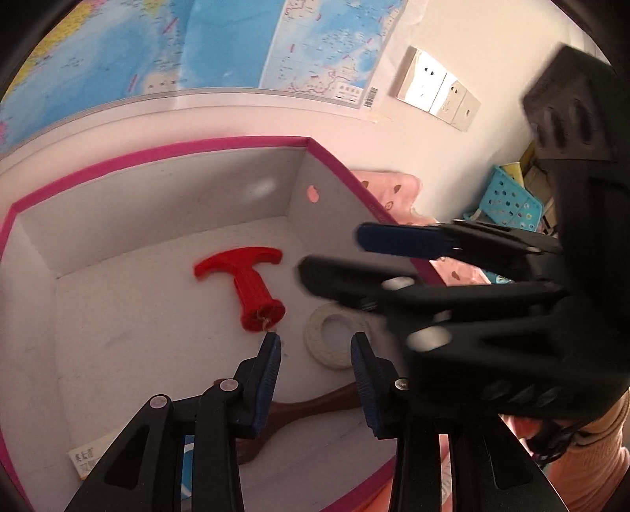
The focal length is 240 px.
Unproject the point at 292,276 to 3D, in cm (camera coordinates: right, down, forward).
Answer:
(-2.3, 0.0, 23.5)

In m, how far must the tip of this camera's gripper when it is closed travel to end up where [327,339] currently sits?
0.08

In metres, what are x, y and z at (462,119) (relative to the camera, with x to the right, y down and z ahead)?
(0.279, -0.301, 0.328)

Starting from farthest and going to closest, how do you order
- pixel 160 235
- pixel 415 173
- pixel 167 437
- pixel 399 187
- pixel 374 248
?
pixel 415 173 → pixel 399 187 → pixel 160 235 → pixel 374 248 → pixel 167 437

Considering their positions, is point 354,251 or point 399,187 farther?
point 399,187

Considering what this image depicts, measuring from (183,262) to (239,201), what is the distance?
3.23 inches

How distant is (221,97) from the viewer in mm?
159

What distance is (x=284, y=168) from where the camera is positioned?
0.22 meters

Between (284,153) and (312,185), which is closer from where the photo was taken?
(284,153)

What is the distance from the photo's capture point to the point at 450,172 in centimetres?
46.7

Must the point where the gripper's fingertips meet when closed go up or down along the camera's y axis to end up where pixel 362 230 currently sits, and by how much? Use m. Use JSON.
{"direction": "up", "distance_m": 0.062}

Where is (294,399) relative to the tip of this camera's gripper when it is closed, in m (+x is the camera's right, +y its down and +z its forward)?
(-0.017, 0.061, 0.041)

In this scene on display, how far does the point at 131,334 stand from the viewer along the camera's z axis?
153 millimetres

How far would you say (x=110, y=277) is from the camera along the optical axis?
0.17 m

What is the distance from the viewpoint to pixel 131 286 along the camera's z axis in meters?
0.17

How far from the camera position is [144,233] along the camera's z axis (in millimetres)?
187

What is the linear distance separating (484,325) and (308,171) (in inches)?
8.48

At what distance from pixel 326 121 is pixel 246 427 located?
28.8 centimetres

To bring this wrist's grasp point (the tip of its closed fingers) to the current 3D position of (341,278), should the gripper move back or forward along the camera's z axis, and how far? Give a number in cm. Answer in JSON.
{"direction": "back", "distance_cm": 3.7}

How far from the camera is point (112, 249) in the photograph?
0.567 ft

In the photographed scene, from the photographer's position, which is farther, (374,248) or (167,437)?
(374,248)

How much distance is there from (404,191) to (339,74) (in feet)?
0.78

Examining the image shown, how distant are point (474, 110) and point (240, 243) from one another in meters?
0.50

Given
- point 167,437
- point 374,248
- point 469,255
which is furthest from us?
point 374,248

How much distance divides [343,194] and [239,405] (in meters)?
0.18

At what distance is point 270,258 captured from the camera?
0.23m

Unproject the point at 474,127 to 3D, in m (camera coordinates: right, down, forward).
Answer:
(0.341, -0.322, 0.365)
